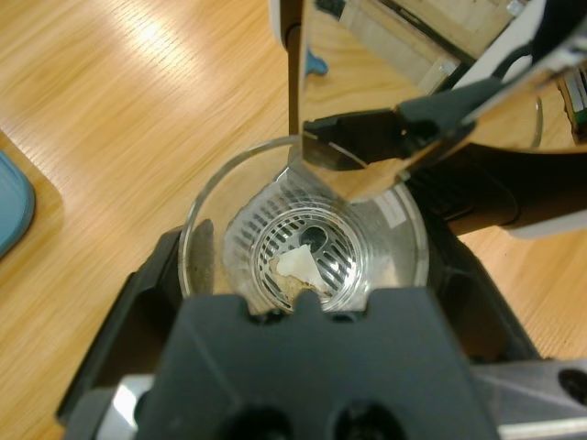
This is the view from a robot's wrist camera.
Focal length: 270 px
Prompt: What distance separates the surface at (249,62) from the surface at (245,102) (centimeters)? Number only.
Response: 3.5

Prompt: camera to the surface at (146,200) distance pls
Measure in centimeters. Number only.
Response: 18.8

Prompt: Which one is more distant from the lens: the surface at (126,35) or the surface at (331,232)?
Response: surface at (126,35)

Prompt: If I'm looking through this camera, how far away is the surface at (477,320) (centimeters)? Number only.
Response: 7.7

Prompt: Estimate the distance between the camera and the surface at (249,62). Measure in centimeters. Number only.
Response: 21.3

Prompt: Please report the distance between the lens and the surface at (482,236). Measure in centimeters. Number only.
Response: 19.9

